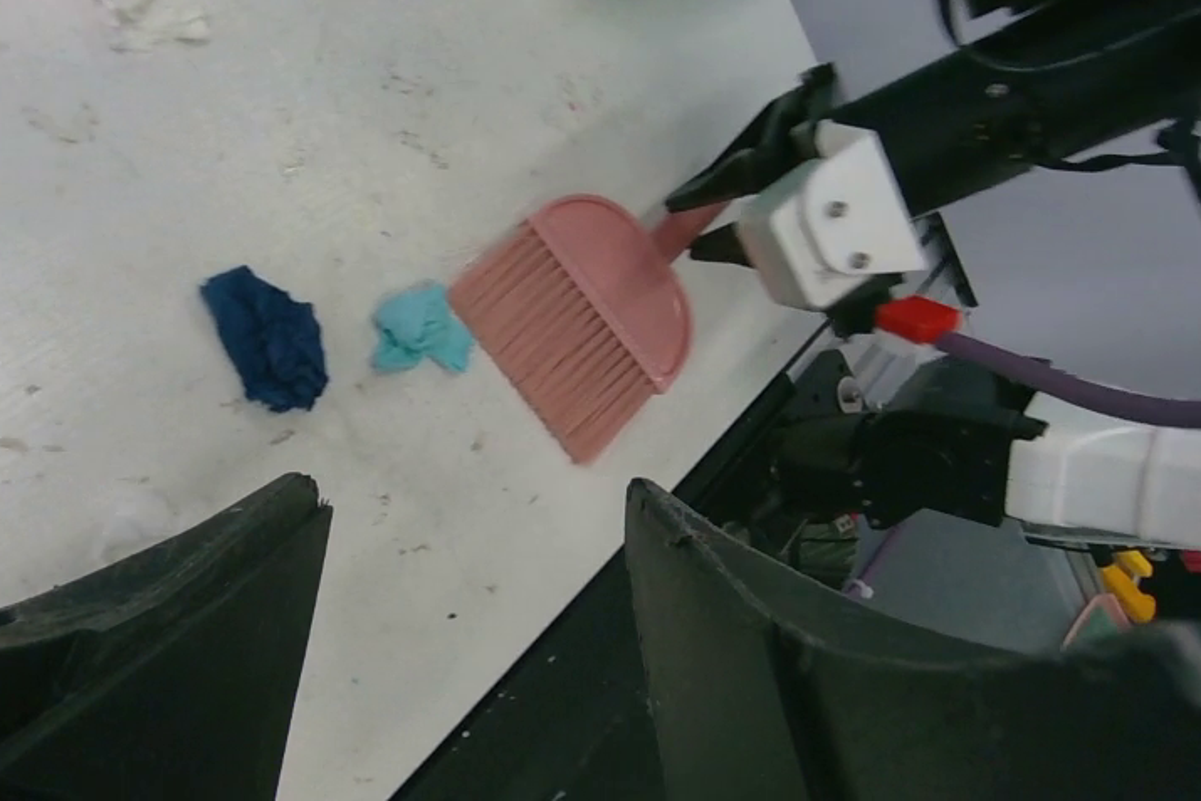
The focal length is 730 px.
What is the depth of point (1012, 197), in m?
0.57
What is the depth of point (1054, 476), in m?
0.33
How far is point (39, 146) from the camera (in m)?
0.27
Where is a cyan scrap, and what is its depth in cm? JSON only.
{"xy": [420, 326], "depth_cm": 33.9}
